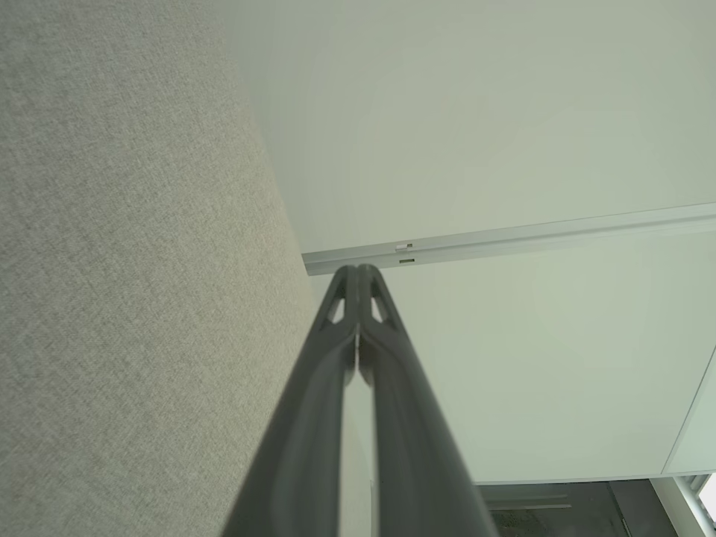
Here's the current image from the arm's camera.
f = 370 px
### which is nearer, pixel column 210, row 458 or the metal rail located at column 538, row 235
pixel column 210, row 458

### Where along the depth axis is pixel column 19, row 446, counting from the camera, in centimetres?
12.8

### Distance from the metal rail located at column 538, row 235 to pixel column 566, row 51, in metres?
0.329

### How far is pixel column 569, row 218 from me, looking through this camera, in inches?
27.9

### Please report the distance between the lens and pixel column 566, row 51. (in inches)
22.3

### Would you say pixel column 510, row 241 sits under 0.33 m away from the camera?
no

